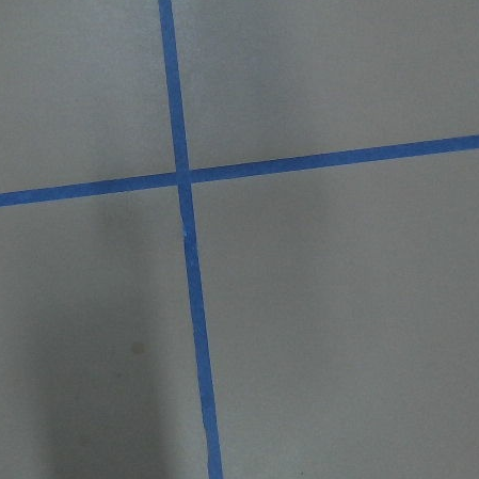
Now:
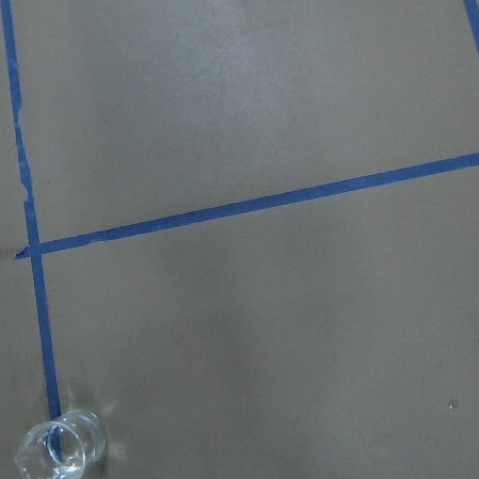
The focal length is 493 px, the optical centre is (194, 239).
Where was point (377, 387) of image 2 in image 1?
[14, 416]
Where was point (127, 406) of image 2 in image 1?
out of view
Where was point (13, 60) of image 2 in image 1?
out of view
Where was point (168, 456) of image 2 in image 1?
out of view
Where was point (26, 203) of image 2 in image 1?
out of view
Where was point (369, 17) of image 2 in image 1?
[62, 16]
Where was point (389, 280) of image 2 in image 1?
[43, 303]
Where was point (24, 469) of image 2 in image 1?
out of view
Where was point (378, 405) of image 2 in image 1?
[13, 436]
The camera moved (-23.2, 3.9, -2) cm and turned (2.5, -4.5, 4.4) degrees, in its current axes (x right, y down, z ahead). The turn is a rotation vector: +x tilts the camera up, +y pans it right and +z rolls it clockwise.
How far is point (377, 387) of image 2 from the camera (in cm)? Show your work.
In image 1: (14, 416)
Lens distortion: small
Corrected for the turn = (14, 416) rotated by (-2.5, 4.5, -4.4) degrees = (69, 448)
Parallax in x = 69 - 377 = -308 px
Pixels from centre = 69 - 194 = -125 px
Depth = (focal length * move right - pixels from centre * move ahead) / parallax = (493 * (-23.2) - (-125) * (-2)) / (-308) = (-11437.6 - 250) / (-308) = -11687.6 / (-308) = 37.9 cm
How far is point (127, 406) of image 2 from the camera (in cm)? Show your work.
In image 1: out of view, so can't triangulate
Depth ≈ 40.4 cm
